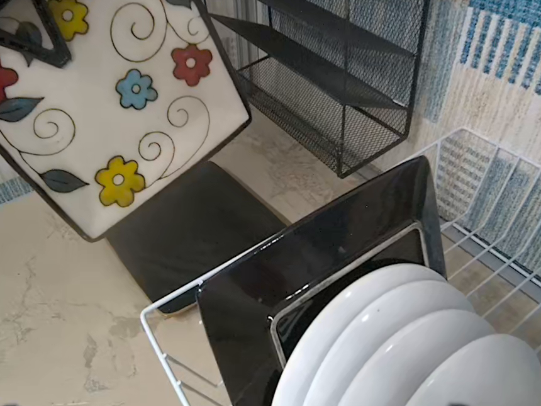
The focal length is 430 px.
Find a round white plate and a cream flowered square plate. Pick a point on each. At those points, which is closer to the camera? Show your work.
Round white plate: pixel (414, 351), depth ≈ 26.3 cm
Cream flowered square plate: pixel (100, 126), depth ≈ 39.7 cm
Depths: 26.3 < 39.7
Closer to the camera: round white plate
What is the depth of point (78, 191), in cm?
41.5
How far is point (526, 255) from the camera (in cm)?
51.5
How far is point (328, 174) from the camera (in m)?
0.668
